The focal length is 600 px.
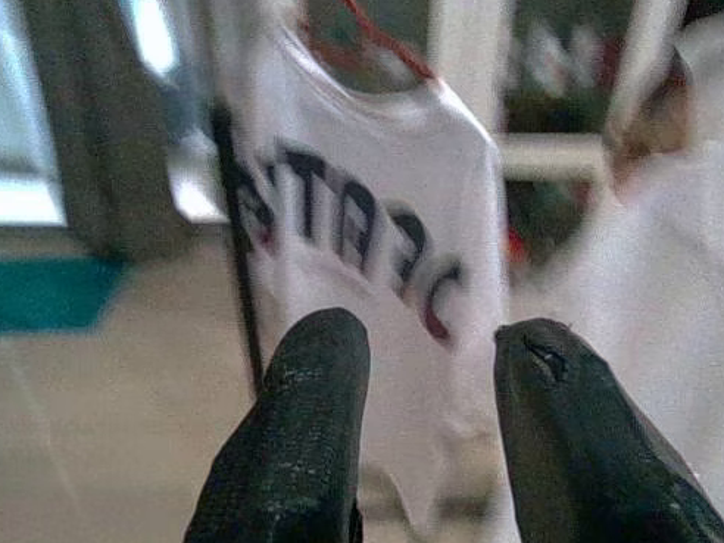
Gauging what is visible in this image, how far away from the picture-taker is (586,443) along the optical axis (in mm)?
65

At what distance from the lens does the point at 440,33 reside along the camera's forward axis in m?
1.049

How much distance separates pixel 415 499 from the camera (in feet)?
2.277

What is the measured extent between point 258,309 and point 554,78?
2.464 feet

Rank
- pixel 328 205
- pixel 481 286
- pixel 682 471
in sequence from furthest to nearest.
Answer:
pixel 328 205, pixel 481 286, pixel 682 471

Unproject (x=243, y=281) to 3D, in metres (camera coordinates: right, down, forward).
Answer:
(-0.128, 0.012, 0.660)

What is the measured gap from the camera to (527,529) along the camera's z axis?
0.269ft

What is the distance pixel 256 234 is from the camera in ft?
2.209

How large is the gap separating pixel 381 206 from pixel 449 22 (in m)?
0.609

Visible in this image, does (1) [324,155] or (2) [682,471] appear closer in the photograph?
(2) [682,471]

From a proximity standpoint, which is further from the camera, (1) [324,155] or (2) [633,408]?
(1) [324,155]

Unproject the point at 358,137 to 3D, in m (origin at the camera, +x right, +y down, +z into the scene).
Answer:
(-0.003, -0.119, 0.545)

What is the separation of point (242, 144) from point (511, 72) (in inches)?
26.50

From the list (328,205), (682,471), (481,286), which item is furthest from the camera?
(328,205)

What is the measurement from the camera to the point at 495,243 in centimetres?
47.7

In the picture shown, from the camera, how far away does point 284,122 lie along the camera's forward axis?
59.4cm

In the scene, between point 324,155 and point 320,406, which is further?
point 324,155

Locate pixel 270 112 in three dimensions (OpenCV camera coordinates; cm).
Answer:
(-8.9, -15.4, 59.7)

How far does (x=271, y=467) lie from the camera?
62mm

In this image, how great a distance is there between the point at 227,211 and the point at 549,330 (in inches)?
21.79

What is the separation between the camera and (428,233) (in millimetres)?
533

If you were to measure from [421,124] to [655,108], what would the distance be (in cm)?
37.7

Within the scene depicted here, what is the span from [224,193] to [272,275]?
142 millimetres
